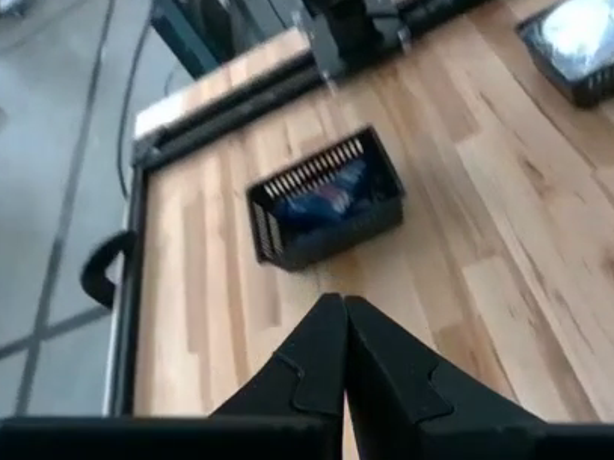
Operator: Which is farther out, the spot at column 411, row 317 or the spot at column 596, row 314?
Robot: the spot at column 411, row 317
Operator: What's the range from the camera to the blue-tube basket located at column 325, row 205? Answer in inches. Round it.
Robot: 19 inches
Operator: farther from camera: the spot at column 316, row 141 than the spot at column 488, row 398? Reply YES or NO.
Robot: YES
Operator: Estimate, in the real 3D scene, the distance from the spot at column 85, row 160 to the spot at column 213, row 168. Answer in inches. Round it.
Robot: 99 inches
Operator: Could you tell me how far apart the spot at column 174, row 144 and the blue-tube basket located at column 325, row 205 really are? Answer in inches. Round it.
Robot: 14 inches
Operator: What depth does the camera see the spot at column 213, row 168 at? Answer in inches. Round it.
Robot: 27 inches
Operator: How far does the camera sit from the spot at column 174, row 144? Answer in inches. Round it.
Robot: 30 inches
